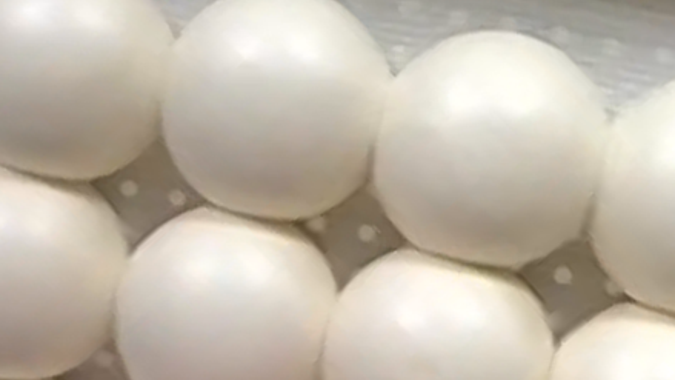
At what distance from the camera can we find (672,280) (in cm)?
50.1

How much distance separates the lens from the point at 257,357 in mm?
535

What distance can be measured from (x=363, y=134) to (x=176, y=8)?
11.5 cm

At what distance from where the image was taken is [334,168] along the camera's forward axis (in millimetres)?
514

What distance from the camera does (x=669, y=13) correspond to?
52.0 cm

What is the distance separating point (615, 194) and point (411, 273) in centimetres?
9.5

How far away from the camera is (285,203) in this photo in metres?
0.519

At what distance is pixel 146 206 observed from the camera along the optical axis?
57.6cm

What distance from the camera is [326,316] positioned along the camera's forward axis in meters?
0.535

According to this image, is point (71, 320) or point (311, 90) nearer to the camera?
point (311, 90)

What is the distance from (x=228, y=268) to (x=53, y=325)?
0.288 ft

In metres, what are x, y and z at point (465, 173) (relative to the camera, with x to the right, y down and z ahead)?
(0.055, -0.007, 0.498)

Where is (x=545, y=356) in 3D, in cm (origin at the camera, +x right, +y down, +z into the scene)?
(9.2, 7.4, 51.4)

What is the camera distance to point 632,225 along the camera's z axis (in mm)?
494

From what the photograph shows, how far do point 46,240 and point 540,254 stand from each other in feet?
0.733

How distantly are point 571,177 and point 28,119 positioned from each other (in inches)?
9.59

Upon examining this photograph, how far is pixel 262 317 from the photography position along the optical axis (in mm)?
533

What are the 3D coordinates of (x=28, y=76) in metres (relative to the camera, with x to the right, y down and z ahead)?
(-0.135, -0.050, 0.516)

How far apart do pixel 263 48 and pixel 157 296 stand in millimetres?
123
